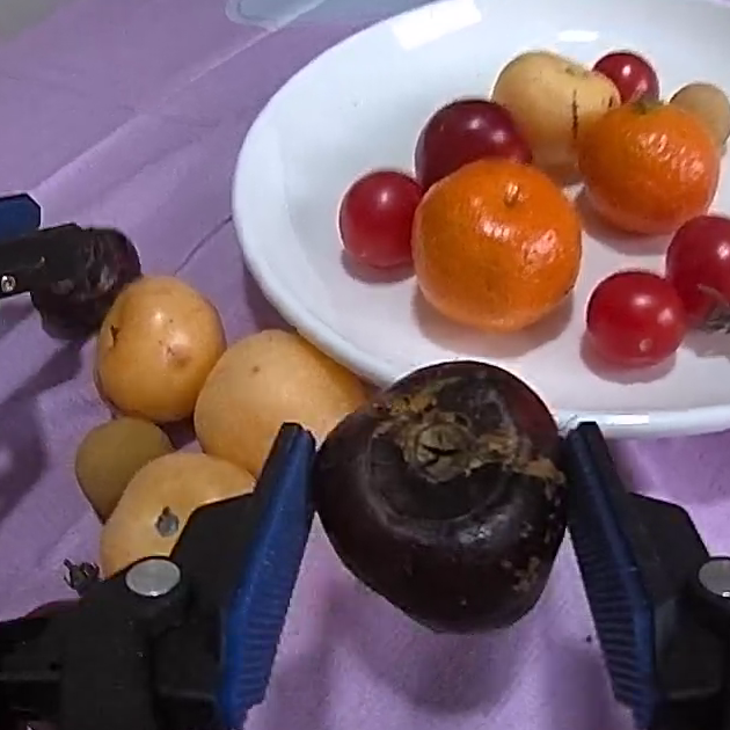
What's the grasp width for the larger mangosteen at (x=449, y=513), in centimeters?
4.1cm

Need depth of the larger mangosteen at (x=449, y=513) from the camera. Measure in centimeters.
10.5cm

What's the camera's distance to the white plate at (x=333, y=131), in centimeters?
28.7cm

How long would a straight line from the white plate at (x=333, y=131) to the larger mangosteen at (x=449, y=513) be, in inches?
8.3in

